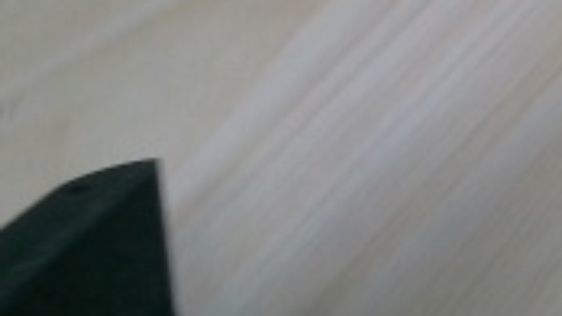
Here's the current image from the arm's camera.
**Question:** What margin of depth does the point at column 492, row 253 have over the point at column 150, row 301?
[A] 75 mm [B] 20 mm [C] 48 mm [D] 31 mm
**Answer:** D

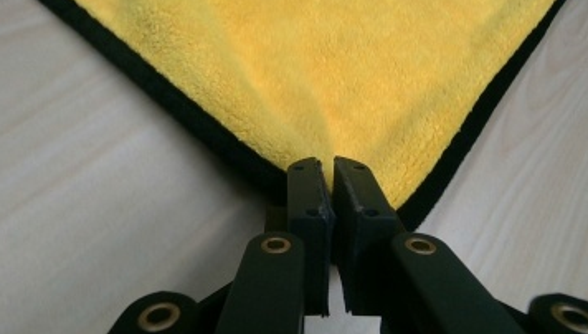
**Question:** What margin of depth does the point at column 539, row 101 have over the point at column 557, row 253?
[A] 66 mm [B] 47 mm [C] 24 mm [D] 33 mm
**Answer:** B

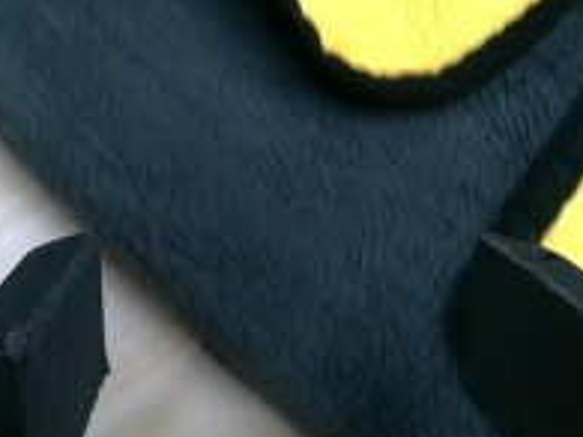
**Question:** What margin of depth does the point at column 452, row 196 have over the point at column 37, row 234?
[A] 9 mm [B] 30 mm [C] 5 mm [D] 16 mm
**Answer:** B

